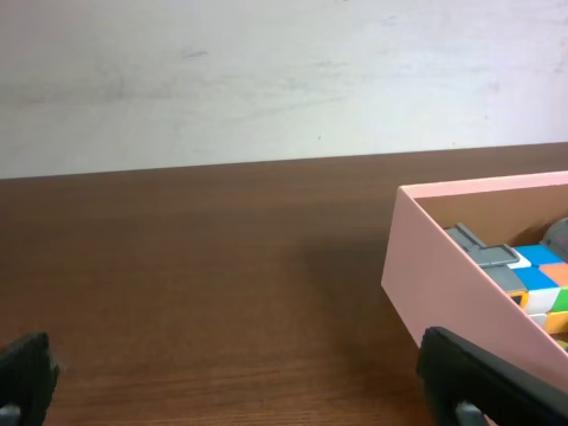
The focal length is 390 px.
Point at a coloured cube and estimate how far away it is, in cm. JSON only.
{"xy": [542, 288], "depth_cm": 27.0}
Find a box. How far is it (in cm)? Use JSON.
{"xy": [440, 289], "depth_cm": 26.1}
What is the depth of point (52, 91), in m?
0.57
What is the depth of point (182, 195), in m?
0.54
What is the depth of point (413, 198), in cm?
30.9
